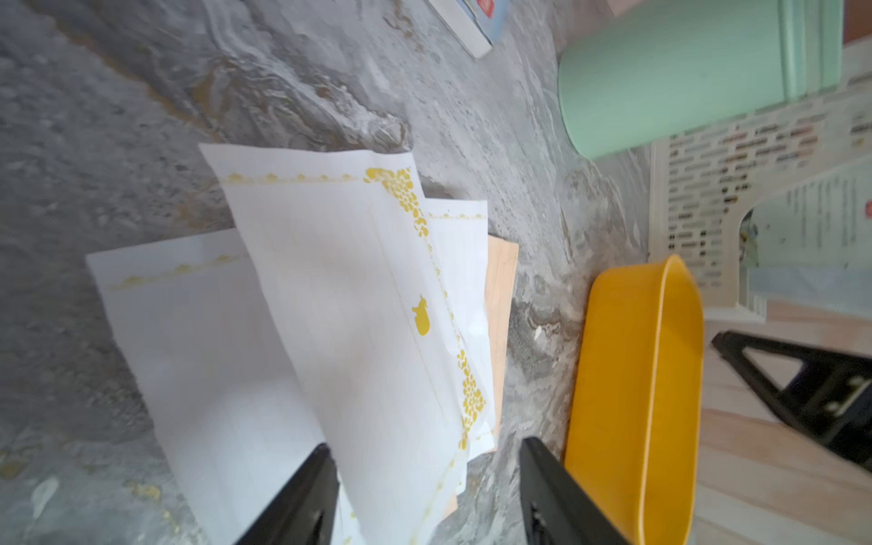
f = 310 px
1. Does the yellow tub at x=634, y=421 lie left or right of the jaws?
right
2. What depth does the camera see the yellow tub at? I need it in metres.
0.223
